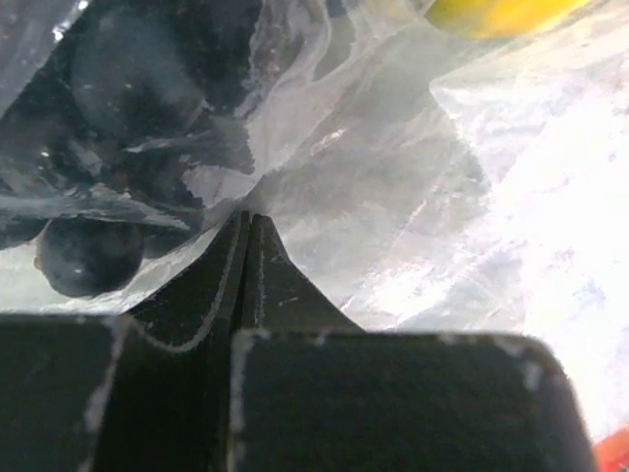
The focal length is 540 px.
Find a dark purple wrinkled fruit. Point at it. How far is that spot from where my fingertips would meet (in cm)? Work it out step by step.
Where the fingertips would meet: pixel (253, 225), depth ~ 14.9 cm
Dark purple wrinkled fruit: pixel (87, 258), depth ~ 9.7 cm
Ahead = object depth - fingertip depth = 9.7 - 14.9 = -5.2 cm
Right of the fingertips ~ -2.8 cm
Down from the fingertips ~ 0.0 cm
Straight-line distance = sqrt(ahead**2 + right**2 + down**2) = sqrt((-5.2)**2 + (-2.8)**2 + 0.0**2) = 5.9 cm
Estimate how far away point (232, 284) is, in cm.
9.4
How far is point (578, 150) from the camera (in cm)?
17.8
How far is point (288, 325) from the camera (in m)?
0.08
